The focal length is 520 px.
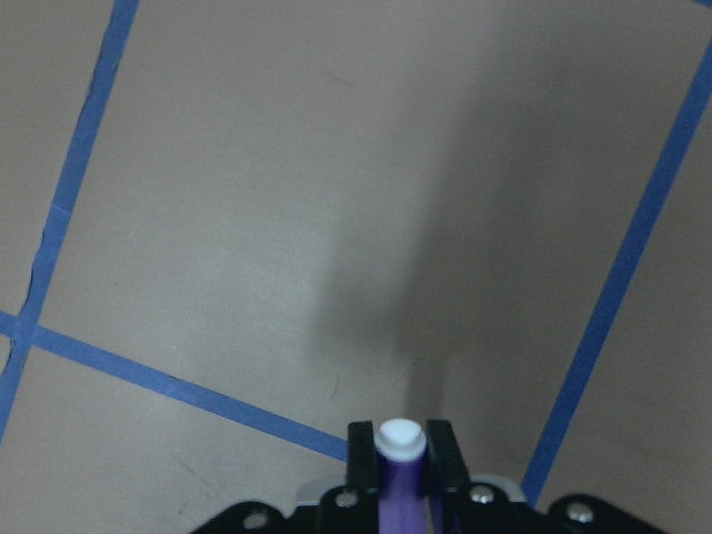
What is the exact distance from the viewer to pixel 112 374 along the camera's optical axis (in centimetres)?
23.9

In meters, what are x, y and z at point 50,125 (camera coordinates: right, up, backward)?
(-0.137, 0.064, -0.229)

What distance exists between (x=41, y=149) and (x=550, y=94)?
0.225m

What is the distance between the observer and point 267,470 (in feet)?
0.793

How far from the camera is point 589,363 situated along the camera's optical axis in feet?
0.763

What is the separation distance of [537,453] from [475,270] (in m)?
0.090

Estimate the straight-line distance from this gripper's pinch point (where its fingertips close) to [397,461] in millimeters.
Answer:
26

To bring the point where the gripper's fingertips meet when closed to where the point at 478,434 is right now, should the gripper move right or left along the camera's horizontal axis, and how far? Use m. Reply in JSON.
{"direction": "right", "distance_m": 0.043}

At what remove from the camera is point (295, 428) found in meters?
0.239

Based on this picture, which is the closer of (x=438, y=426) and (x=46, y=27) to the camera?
(x=438, y=426)

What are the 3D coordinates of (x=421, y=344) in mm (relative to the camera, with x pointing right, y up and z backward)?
(28, -34, -234)

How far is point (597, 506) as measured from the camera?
10.7cm

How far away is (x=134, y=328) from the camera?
0.777ft

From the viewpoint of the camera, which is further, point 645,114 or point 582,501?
point 645,114

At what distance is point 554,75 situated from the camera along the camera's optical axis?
220mm

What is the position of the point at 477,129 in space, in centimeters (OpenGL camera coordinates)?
(5.1, 6.0, -22.4)

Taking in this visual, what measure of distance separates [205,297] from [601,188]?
18.2cm

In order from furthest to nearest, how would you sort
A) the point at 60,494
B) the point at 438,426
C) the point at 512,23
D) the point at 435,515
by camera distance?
the point at 60,494 → the point at 512,23 → the point at 438,426 → the point at 435,515

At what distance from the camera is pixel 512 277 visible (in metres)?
0.229

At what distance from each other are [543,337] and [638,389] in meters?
0.050

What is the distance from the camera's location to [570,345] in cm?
23.2

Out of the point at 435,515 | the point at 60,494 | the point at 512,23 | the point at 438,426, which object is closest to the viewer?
the point at 435,515

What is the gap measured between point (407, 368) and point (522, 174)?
0.329ft

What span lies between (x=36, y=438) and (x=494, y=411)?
21.6 cm

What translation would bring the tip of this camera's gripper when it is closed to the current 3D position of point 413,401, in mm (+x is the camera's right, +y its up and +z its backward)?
(12, -3, -76)

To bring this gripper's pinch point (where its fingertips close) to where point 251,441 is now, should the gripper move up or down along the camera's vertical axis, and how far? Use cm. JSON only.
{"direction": "down", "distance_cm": 2.3}

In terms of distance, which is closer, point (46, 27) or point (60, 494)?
point (46, 27)
